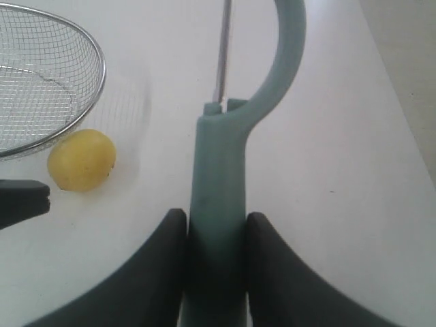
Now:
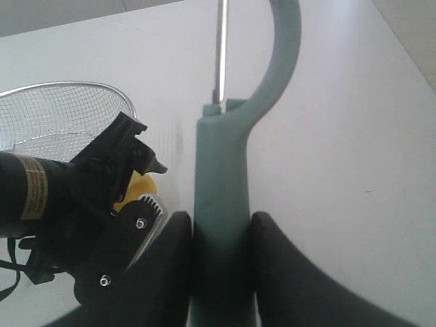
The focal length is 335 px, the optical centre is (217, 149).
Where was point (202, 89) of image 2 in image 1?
[179, 52]
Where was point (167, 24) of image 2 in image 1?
out of view
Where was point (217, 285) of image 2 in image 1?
moved
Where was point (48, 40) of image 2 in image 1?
out of view
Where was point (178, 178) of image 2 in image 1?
[142, 145]
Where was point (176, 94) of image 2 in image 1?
[148, 51]
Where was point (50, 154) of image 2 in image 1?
out of view
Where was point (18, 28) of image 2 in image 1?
out of view
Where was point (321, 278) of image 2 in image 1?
on the gripper
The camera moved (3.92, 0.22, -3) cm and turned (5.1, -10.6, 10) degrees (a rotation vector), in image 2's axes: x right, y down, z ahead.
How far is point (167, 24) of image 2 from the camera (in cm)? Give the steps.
Same point in image 1: out of view, so can't triangulate
Depth by eye ≈ 66.2 cm
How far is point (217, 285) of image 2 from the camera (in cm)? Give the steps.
Same point in image 1: it moved, so can't triangulate
Depth by eye ≈ 9.8 cm
